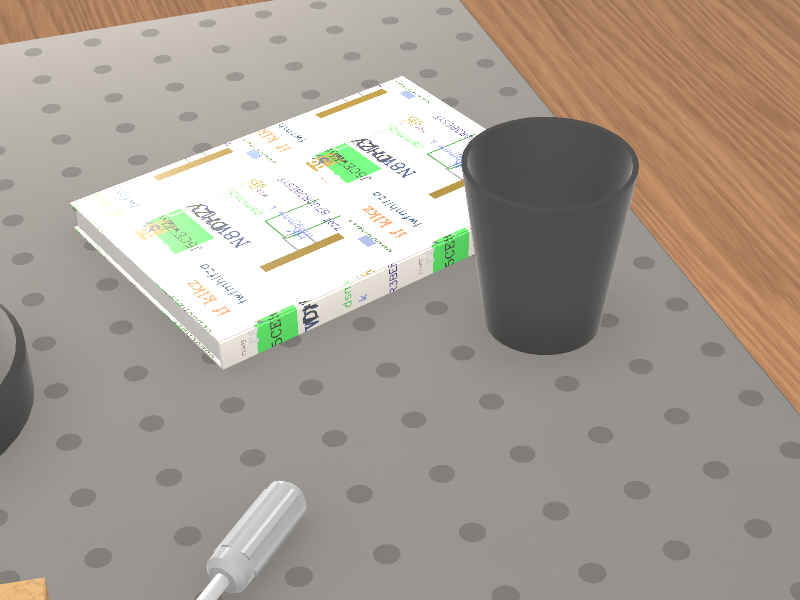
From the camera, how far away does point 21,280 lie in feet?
2.862

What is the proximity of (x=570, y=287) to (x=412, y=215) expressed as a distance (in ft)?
0.446

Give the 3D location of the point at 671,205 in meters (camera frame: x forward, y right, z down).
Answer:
(2.462, 0.421, -0.146)

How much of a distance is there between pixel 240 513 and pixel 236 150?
288 mm

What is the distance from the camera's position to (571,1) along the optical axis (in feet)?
9.924

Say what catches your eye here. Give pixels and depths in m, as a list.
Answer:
- screwdriver (254, 539): 0.684 m

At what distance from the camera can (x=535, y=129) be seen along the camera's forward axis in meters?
0.813

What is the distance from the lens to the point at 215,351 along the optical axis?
2.664 feet

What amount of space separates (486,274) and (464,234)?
79 millimetres

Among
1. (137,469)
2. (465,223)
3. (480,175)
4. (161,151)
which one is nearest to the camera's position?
(137,469)

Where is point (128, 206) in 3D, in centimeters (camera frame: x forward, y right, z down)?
(89.7, -15.3, -5.3)

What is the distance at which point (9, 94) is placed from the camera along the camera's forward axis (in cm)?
103.8

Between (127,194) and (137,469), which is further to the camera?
(127,194)

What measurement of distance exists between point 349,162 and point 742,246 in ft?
5.049

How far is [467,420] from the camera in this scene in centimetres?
77.4

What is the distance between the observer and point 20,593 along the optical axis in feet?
2.027

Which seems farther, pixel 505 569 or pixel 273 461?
pixel 273 461

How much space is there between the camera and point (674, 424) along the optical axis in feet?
2.522
